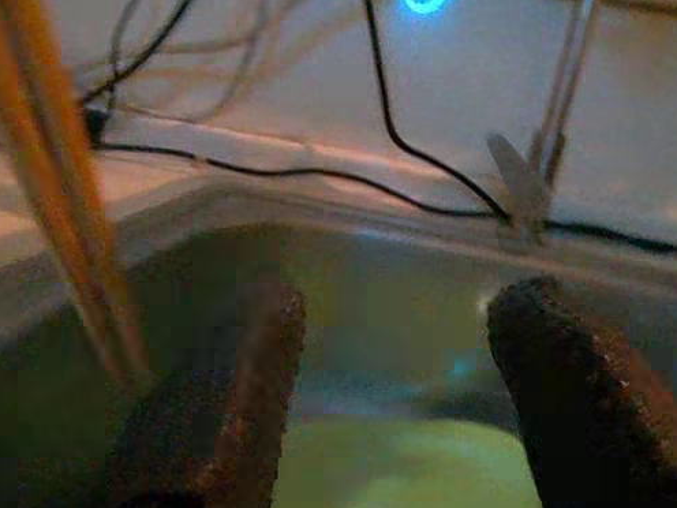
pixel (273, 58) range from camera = 19 in
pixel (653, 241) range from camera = 18 in
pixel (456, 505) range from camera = 13 in
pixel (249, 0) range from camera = 18 in
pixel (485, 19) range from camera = 17 in
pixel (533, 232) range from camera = 17 in
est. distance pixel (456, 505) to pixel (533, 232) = 8 in
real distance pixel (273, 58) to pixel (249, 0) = 2 in
